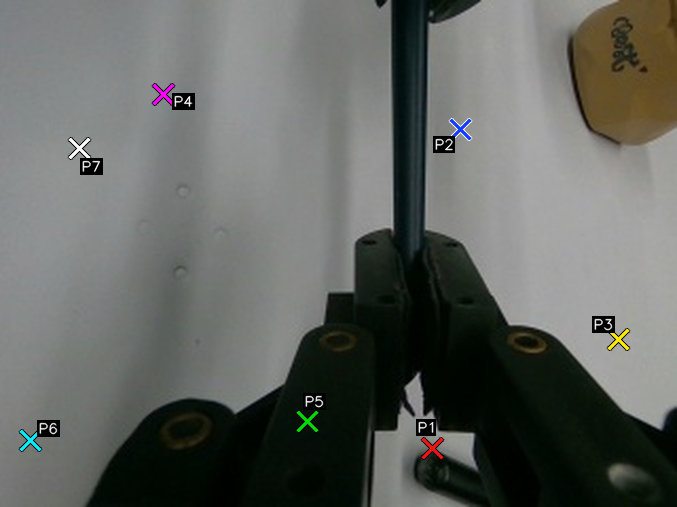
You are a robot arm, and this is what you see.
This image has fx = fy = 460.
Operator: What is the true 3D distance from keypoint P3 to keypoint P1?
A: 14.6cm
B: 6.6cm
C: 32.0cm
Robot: A: 14.6cm
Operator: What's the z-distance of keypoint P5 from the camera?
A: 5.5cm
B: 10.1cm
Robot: A: 5.5cm
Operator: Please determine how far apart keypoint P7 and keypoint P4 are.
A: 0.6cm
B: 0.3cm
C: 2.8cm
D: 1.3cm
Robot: C: 2.8cm
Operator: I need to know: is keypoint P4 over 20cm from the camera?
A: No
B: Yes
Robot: A: No
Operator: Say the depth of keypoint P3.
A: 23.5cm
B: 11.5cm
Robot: A: 23.5cm
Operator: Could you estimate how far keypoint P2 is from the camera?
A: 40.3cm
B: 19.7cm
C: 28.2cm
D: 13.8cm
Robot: B: 19.7cm
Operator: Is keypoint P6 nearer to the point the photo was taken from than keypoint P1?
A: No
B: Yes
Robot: B: Yes
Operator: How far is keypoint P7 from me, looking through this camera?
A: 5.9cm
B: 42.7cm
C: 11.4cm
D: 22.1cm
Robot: C: 11.4cm
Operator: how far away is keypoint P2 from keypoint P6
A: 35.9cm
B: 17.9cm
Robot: B: 17.9cm
